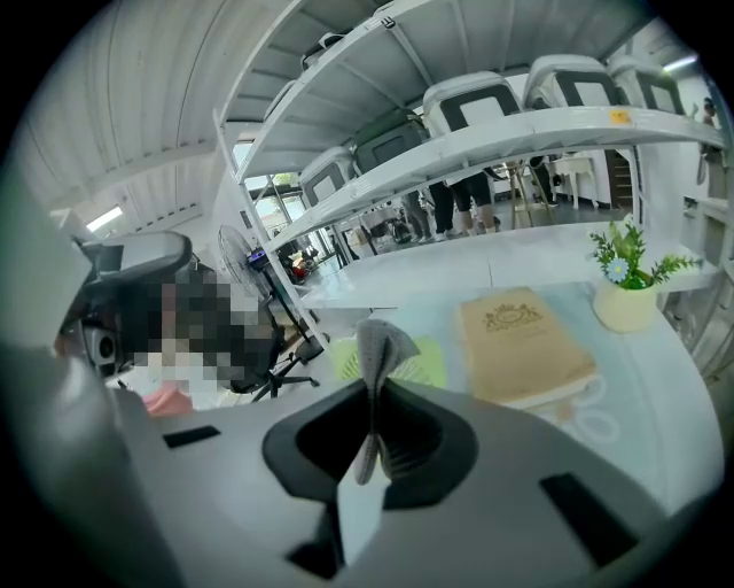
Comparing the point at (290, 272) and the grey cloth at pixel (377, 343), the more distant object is the point at (290, 272).
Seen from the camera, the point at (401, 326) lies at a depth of 43cm.
